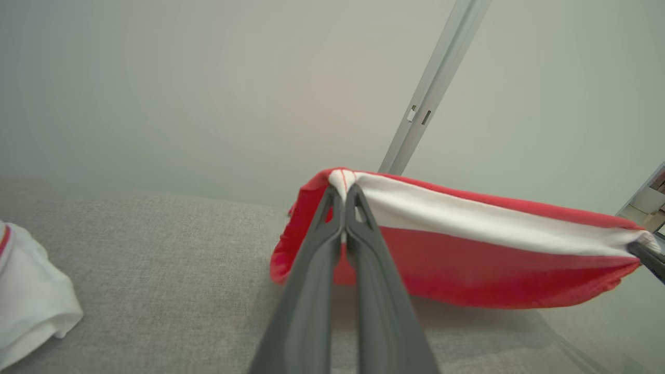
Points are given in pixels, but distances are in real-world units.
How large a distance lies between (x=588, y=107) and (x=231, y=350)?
0.962m

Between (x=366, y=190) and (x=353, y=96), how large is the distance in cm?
46.5

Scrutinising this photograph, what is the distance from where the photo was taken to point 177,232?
0.756ft

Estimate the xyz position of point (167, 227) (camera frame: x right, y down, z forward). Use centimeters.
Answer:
(-15.3, 4.5, 23.3)

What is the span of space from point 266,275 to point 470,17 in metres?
0.605

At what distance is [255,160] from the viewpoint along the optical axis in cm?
56.2

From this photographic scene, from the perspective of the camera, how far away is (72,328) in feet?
0.454

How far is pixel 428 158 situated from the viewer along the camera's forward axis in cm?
66.3

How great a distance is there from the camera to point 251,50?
453 mm

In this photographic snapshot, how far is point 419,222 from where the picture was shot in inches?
4.61

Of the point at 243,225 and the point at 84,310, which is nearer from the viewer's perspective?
the point at 84,310

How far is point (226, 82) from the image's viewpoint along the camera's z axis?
47.1cm

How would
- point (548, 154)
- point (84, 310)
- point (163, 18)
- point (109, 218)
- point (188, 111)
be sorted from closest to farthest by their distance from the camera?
point (84, 310)
point (109, 218)
point (163, 18)
point (188, 111)
point (548, 154)

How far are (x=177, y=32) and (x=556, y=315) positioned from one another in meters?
0.691

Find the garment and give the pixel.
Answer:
[483, 259]

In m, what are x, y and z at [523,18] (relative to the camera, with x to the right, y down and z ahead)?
(0.410, -0.343, 0.520)

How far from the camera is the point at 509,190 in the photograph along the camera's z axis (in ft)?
2.520

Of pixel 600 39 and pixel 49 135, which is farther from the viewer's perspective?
pixel 600 39
